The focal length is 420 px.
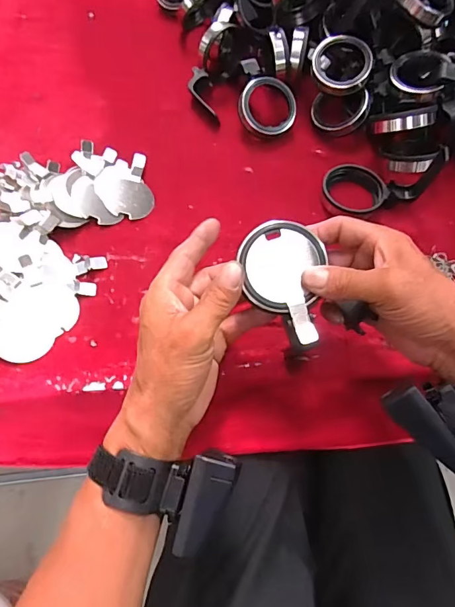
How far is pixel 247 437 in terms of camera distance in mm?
383

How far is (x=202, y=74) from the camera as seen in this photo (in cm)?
54.7

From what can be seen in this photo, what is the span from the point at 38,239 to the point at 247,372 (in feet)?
0.83

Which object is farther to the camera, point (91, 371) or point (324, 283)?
point (91, 371)

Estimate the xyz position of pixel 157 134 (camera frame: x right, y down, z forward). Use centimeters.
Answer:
(-8.8, -21.0, 52.7)

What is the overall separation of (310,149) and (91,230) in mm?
281

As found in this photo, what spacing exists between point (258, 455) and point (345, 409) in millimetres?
89

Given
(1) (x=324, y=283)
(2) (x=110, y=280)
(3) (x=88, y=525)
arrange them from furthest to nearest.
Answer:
(2) (x=110, y=280) → (1) (x=324, y=283) → (3) (x=88, y=525)

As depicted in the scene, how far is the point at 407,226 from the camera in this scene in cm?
48.4

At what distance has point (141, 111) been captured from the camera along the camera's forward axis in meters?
0.55

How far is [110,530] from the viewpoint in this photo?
0.892ft

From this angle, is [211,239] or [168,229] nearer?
[211,239]

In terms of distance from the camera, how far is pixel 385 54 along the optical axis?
50.4 cm

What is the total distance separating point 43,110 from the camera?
550 mm

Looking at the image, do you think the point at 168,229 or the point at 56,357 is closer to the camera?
the point at 56,357

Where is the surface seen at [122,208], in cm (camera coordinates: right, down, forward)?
(-11.7, -10.5, 47.0)

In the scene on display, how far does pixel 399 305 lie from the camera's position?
0.927 ft

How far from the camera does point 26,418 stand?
1.294 ft

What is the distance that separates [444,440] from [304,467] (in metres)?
0.14

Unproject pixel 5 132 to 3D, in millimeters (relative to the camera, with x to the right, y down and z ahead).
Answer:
(-276, -213, 528)

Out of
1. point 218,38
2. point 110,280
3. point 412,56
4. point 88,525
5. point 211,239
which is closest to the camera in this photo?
point 88,525

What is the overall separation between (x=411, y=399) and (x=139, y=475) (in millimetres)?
189

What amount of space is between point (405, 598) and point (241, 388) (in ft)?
0.74
